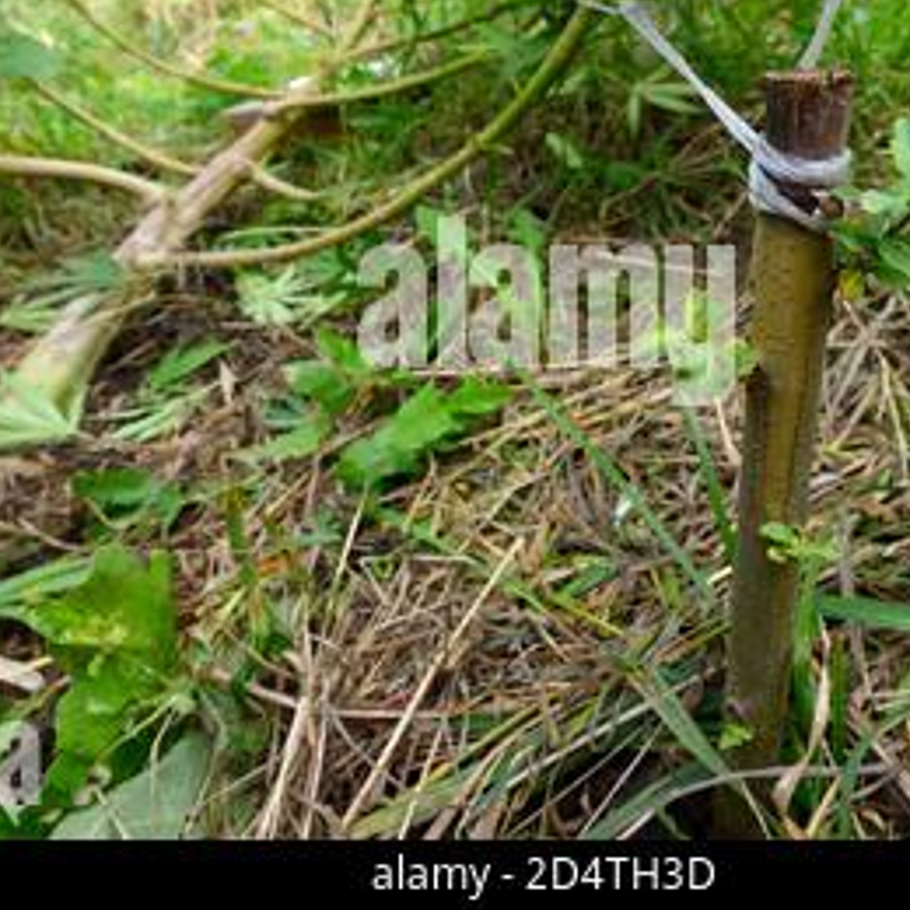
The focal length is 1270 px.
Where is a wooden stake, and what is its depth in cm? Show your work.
Location: (782, 428)
Endpoints: (740, 834), (810, 71)
Span in the image = √((810 - 740)² + (834 - 71)²) = 766 px
Real span ≈ 31.0 cm
Distance from the camera = focal length · real span / span in the image = 1270 · 31.0 / 766 = 51.4 cm
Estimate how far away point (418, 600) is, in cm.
72.6
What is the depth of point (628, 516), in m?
0.737
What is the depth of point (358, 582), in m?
0.743
